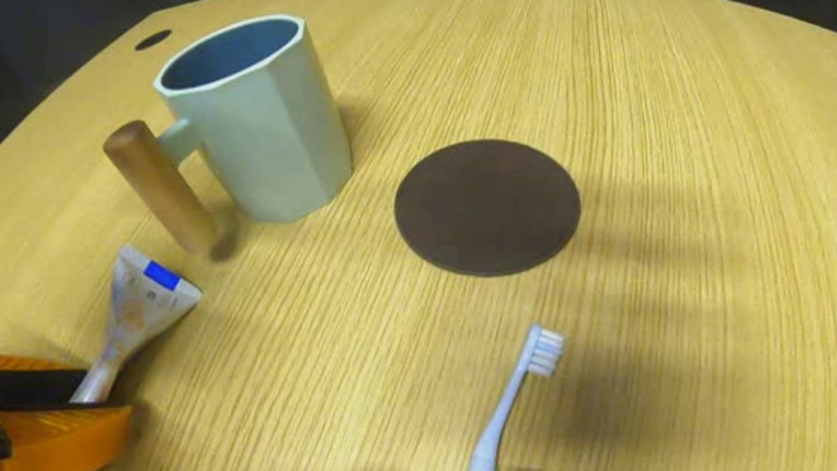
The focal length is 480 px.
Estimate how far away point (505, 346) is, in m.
0.17
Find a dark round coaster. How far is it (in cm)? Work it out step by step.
Position in the image: (487, 197)
Edges: (395, 208), (579, 208)
Apparent size = 579 - 395 = 184 px
Physical size ≈ 8.1 cm
Distance = focal length * physical size / apparent size = 480 * 8.1 / 184 = 21.1 cm
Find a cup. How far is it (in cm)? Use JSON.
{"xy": [246, 88], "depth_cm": 15.2}
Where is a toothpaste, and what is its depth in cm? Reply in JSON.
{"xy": [151, 295], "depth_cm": 18.9}
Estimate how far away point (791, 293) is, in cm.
16.3
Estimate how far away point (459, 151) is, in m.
0.23
